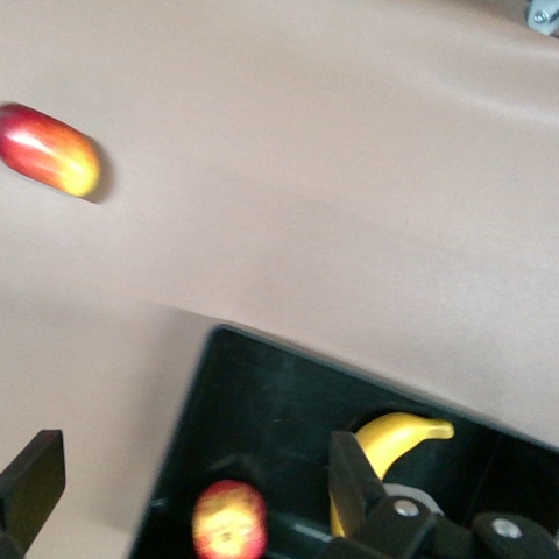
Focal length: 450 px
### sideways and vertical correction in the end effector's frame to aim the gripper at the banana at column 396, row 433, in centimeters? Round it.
Aligning the claw with the banana at column 396, row 433 in the gripper's own frame takes 17 centimetres to the right and 10 centimetres down.

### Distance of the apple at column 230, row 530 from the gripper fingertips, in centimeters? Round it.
The fingertips are 29 centimetres from the apple at column 230, row 530.

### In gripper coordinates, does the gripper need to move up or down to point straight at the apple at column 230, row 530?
In the end effector's frame, the vertical direction toward the apple at column 230, row 530 is down.

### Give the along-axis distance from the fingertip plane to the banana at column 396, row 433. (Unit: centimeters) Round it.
25 centimetres forward.

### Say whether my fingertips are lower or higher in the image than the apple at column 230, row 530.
In the image, the fingertips appear higher than the apple at column 230, row 530.

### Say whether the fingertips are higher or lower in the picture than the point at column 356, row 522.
In the picture, the fingertips appear higher than the point at column 356, row 522.

